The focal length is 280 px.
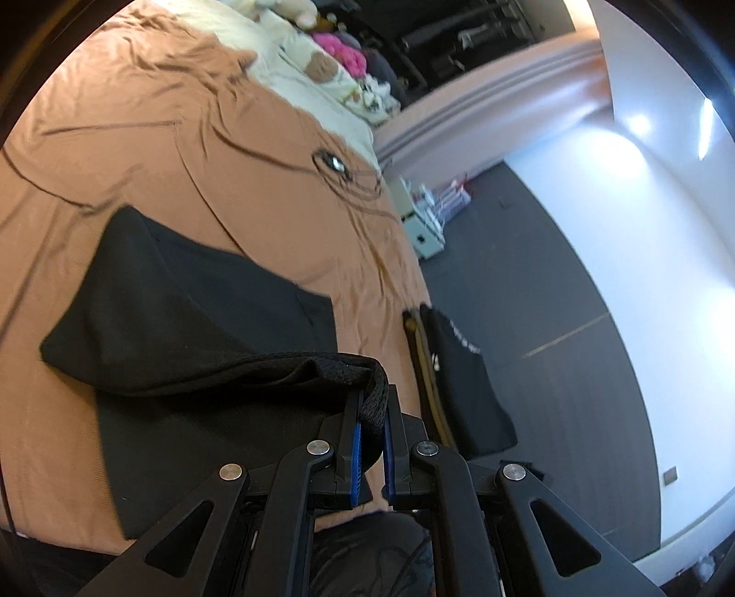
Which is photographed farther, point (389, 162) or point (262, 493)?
point (389, 162)

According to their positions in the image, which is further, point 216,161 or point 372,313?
point 372,313

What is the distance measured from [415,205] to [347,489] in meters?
1.604

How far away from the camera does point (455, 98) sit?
114.9cm

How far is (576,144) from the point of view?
131.3cm

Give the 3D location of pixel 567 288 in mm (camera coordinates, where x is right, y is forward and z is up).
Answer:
(1065, 1244, 165)

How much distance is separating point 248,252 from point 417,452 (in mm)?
349

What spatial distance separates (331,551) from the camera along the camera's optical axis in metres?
0.235

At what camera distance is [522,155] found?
1.564 m

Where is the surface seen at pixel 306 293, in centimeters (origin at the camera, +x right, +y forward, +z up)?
(-9.0, 39.8, 3.7)

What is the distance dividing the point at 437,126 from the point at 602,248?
1.170 m

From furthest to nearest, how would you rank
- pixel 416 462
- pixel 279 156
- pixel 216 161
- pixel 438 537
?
pixel 279 156 > pixel 216 161 > pixel 416 462 > pixel 438 537

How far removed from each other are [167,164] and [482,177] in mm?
1990

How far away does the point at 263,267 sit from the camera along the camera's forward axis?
0.352m

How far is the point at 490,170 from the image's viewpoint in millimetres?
1697

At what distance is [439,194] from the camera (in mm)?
1677

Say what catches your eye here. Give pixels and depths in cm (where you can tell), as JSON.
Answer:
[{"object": "black cloth", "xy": [184, 312]}, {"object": "brown bedspread", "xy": [138, 138]}, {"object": "grey floor", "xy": [574, 368], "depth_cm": 113.1}]

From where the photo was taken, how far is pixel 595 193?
1205mm
